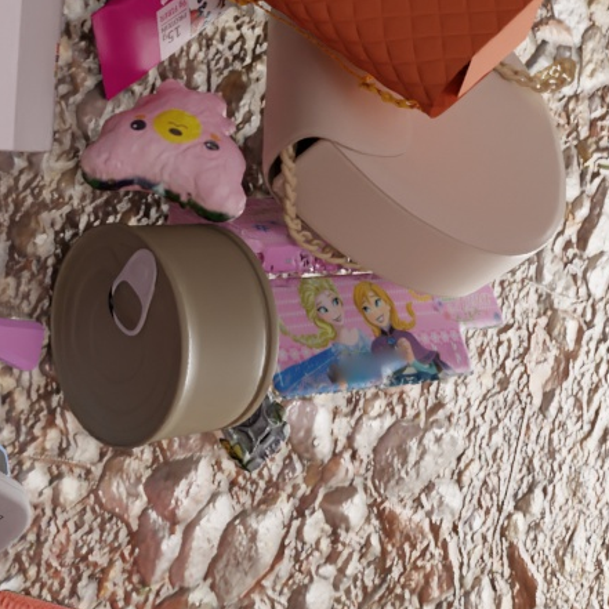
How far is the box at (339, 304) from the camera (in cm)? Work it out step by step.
Endpoints: (235, 219), (497, 323)
Real size ≈ 18.4 cm
Size in pixels = √((497 − 235)² + (323 − 219)²) = 282 px
Focal length ≈ 1270 px
Distance = focal length × real size / size in pixels = 1270 × 18.4 / 282 = 82.9 cm
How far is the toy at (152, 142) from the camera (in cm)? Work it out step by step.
Endpoints: (79, 160), (245, 160)
Real size ≈ 10.1 cm
Size in pixels = 245 − 79 = 166 px
Distance = focal length × real size / size in pixels = 1270 × 10.1 / 166 = 77.3 cm
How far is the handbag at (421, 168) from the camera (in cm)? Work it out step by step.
Endpoints: (261, 158), (563, 158)
Real size ≈ 19.4 cm
Size in pixels = 563 − 261 = 302 px
Distance = focal length × real size / size in pixels = 1270 × 19.4 / 302 = 81.6 cm
